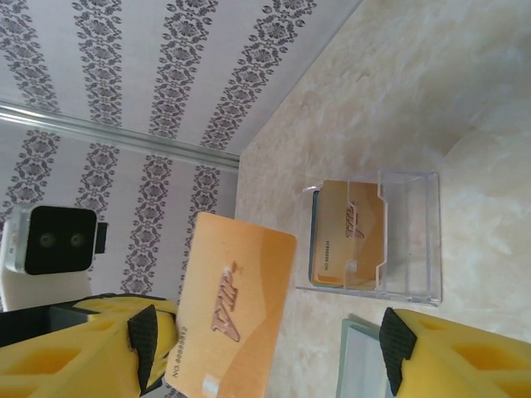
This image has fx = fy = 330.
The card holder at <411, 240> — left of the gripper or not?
No.

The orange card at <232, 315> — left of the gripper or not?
Yes.

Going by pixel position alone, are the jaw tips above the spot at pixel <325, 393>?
Yes.

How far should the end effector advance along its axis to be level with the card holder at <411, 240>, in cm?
About 16.8 cm.

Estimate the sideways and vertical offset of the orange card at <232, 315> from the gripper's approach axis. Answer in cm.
Left by 1.5 cm and down by 3.5 cm.

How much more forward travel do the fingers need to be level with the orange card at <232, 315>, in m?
About 0.039 m.

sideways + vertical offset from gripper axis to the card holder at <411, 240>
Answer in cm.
Right by 12.5 cm and down by 7.9 cm.

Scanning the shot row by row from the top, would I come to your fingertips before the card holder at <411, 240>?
No.

